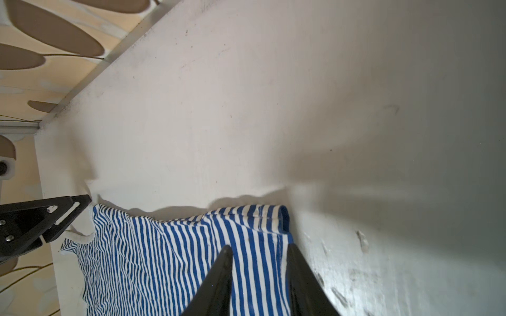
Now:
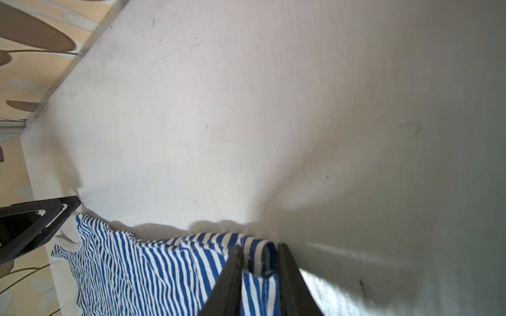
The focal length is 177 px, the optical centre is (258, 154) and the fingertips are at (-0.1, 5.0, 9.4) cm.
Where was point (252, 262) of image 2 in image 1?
[269, 223]
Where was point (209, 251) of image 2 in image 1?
[229, 222]
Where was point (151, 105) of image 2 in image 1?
[179, 100]
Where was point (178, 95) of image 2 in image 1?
[205, 91]
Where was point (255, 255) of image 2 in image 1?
[272, 217]
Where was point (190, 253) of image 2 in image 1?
[210, 227]
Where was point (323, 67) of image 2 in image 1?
[327, 66]
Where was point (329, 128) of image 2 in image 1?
[331, 111]
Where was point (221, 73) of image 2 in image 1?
[245, 72]
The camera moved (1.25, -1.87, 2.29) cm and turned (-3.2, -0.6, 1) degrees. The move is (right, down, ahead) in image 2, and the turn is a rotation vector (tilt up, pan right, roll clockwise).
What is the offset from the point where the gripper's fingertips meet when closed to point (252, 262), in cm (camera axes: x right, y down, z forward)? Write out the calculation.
Match in image 1: (269, 223)
Lens distortion: small
With the camera's turn undone = (269, 223) rotated by (3.2, 0.6, -1) degrees = (272, 212)
Parallax in y = 212 - 262 = -50 px
Pixels from centre = 212 - 154 = 58 px
Depth = (focal length · move down - pixels from centre · move ahead) / parallax = (177 · (-1.87) - 58 · 2.29) / (-50) = (-330.99 - 132.82) / (-50) = -463.81 / (-50) = 9.3 cm
Right of the camera ≈ -0.3 cm
Down from the camera ≈ 5.4 cm
Offset = (right, down, depth) - fingertips = (-0.3, 5.4, 9.3) - (-0.1, 5.0, 9.4) = (-0.2, 0.4, -0.1) cm
Would the fingertips close on that exact spot? yes
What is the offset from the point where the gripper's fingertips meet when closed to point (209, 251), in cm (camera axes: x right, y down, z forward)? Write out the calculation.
Match in image 1: (229, 222)
Lens distortion: small
With the camera's turn undone = (229, 222) rotated by (3.2, 0.6, -1) degrees = (233, 211)
Parallax in y = 211 - 251 = -40 px
Pixels from centre = 211 - 154 = 57 px
Depth = (focal length · move down - pixels from centre · move ahead) / parallax = (177 · (-1.87) - 57 · 2.29) / (-40) = (-330.99 - 130.53) / (-40) = -461.52 / (-40) = 11.5 cm
Right of the camera ≈ -3.2 cm
Down from the camera ≈ 5.9 cm
Offset = (right, down, depth) - fingertips = (-3.2, 5.9, 11.5) - (-0.1, 5.0, 9.4) = (-3.1, 0.9, 2.1) cm
Would the fingertips close on that exact spot? no
